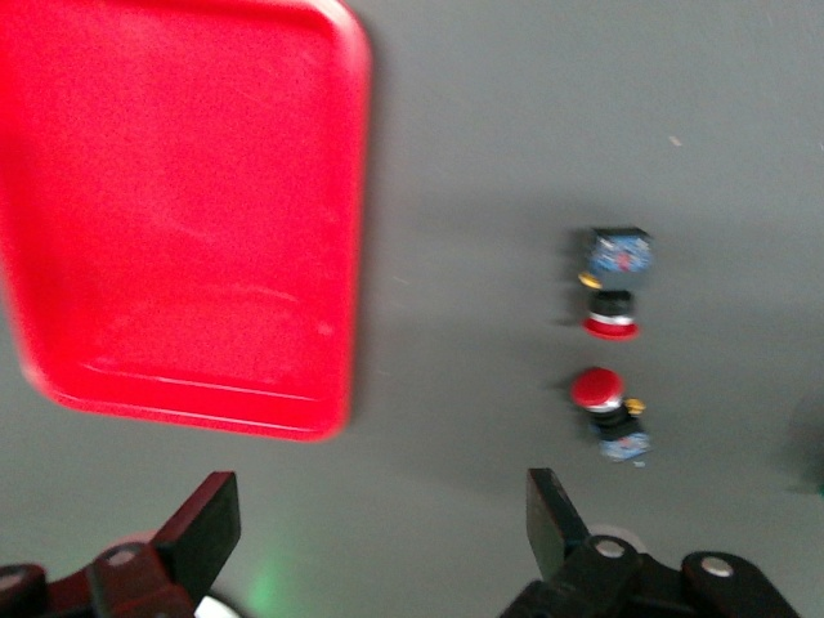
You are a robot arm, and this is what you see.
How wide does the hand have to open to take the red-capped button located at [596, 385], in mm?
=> 41 mm
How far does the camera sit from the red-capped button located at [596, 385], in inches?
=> 15.6 in
